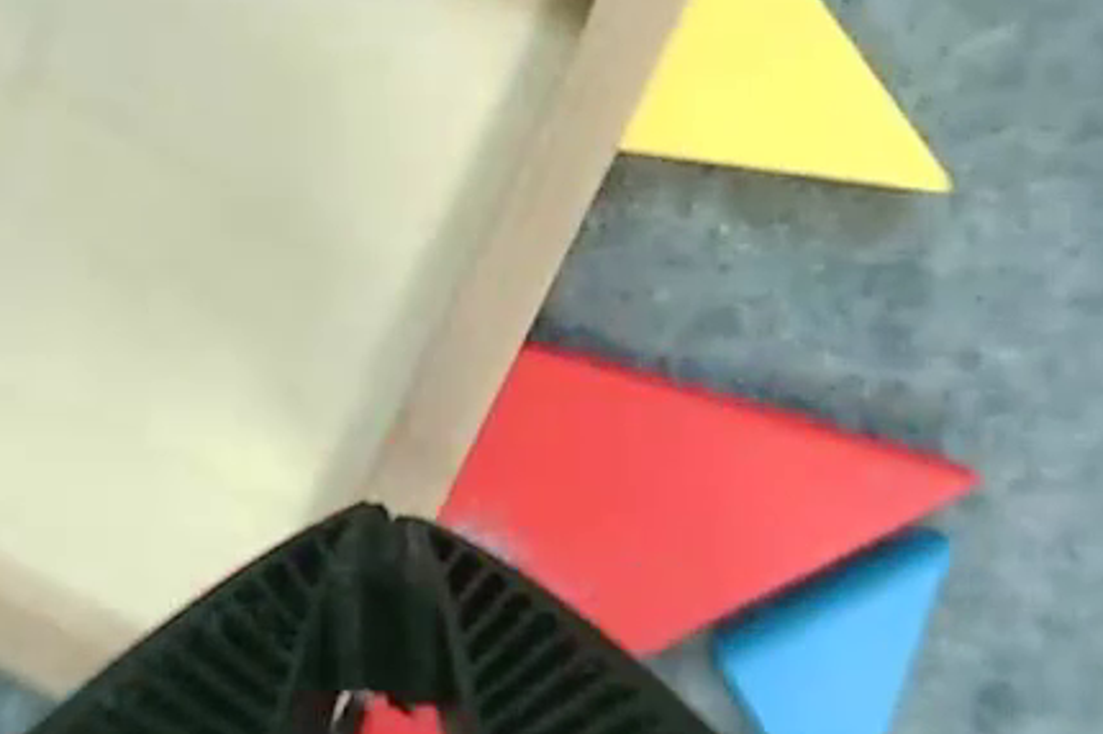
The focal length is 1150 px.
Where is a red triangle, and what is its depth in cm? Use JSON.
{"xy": [660, 501], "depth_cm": 14.8}
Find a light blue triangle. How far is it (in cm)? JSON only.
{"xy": [822, 660], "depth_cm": 15.0}
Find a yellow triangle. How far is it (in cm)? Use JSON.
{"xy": [763, 88], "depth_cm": 14.0}
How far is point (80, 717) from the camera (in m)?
0.090
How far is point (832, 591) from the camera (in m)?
0.151
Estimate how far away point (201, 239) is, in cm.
15.2
